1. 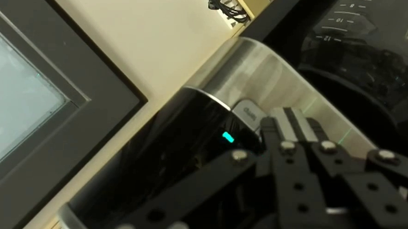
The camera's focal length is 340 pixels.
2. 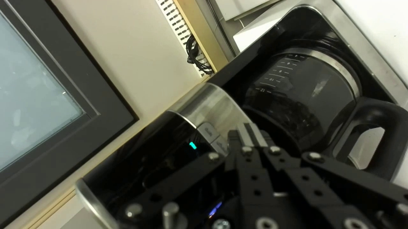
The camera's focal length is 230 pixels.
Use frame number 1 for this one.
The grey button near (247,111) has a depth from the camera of 7 inches.
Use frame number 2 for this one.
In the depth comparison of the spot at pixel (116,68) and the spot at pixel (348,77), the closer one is the spot at pixel (348,77).
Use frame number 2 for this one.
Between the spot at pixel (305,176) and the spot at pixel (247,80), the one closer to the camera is the spot at pixel (305,176).
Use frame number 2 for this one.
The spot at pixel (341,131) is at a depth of 10 inches.
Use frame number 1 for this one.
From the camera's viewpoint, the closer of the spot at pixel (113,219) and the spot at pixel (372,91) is the spot at pixel (113,219).
